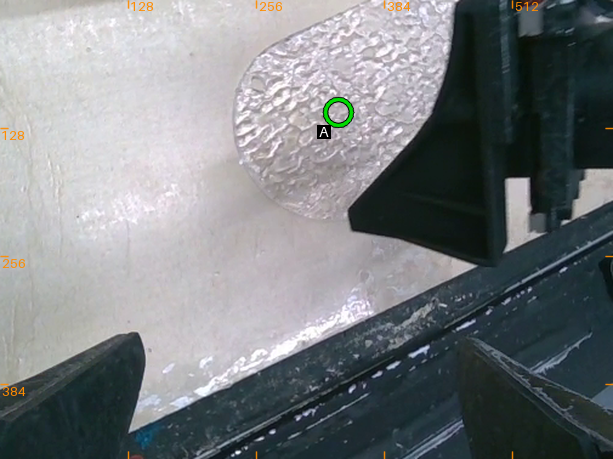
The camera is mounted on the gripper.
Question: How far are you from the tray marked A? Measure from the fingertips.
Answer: 22.7 centimetres

